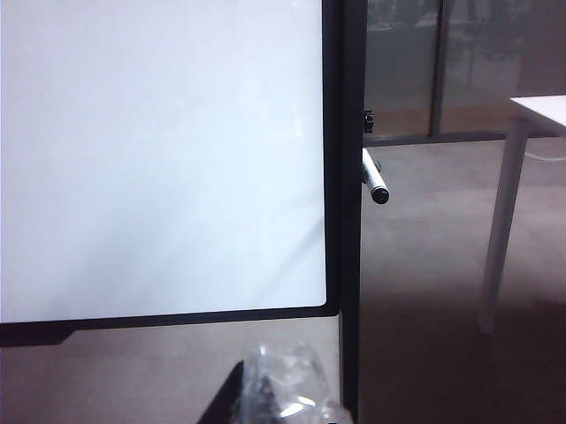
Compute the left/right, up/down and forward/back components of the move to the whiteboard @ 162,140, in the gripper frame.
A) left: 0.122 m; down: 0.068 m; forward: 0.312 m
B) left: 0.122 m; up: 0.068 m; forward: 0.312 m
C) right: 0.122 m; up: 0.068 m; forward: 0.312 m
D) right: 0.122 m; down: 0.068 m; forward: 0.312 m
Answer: A
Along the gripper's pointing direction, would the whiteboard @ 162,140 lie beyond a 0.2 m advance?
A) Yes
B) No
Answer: A
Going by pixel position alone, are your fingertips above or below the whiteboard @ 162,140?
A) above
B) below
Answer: B
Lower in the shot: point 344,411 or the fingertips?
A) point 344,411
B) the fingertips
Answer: A
